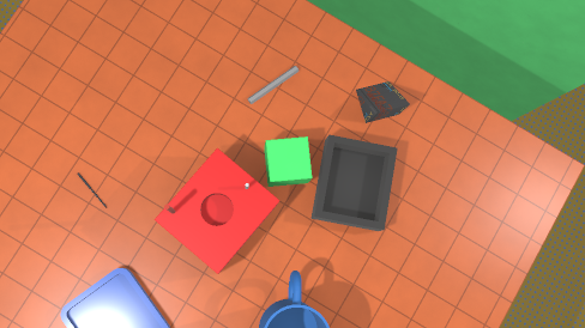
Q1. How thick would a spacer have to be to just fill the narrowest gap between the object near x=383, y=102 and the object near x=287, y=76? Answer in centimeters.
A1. Around 8.0 cm.

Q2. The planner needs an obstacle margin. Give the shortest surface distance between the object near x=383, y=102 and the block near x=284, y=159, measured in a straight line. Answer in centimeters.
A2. Around 8.8 cm.

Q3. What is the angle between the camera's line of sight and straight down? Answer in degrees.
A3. Around 10°.

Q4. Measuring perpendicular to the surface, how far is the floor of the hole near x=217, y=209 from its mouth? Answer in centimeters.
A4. Around 1.6 cm.

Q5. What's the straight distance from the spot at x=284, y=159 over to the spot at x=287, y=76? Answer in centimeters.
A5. Around 12.7 cm.

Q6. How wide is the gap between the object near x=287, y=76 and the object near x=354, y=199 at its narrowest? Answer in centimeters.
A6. Around 9.4 cm.

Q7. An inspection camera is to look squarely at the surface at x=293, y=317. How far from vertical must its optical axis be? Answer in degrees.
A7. Around 0°.

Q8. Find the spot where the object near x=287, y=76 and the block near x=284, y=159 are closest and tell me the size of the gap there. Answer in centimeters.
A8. Around 5.9 cm.

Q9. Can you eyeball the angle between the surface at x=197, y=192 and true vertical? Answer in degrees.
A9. Around 90°.

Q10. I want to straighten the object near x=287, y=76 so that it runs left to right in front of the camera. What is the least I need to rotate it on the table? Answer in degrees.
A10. Around 36°.

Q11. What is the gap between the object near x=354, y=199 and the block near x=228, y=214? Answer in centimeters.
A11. Around 4.7 cm.

